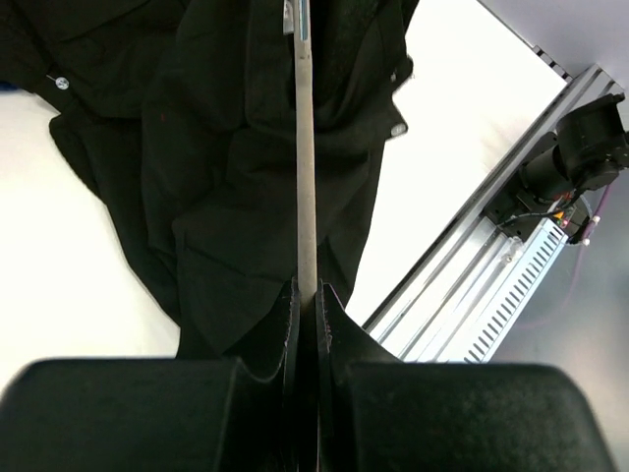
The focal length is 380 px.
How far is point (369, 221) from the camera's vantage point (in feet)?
1.26

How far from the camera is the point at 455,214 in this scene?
507mm

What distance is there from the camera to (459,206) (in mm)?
513

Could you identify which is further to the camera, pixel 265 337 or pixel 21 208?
pixel 21 208

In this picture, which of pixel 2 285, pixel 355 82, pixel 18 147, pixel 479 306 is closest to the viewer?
pixel 355 82

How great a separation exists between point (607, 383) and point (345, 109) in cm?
49.9

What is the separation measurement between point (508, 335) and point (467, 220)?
0.15 metres

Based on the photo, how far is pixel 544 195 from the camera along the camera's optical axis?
51.0 cm

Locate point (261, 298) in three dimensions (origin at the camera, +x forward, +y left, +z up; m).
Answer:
(0.309, 0.044, -0.047)

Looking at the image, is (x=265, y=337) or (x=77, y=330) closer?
(x=265, y=337)

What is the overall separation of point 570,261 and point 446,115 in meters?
0.27

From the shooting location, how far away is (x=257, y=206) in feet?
0.97

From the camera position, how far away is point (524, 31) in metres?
0.69

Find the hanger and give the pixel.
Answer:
(306, 147)

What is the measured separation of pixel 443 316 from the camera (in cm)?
45.6

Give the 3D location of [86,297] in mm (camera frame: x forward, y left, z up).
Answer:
(371, 224, -57)

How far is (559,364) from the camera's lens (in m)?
0.48

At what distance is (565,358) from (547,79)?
453mm
